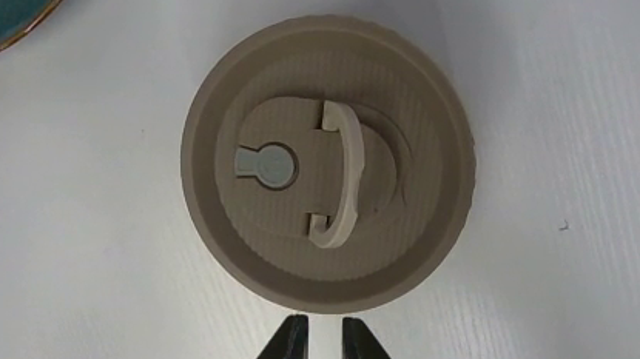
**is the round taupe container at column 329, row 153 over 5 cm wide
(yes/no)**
Yes.

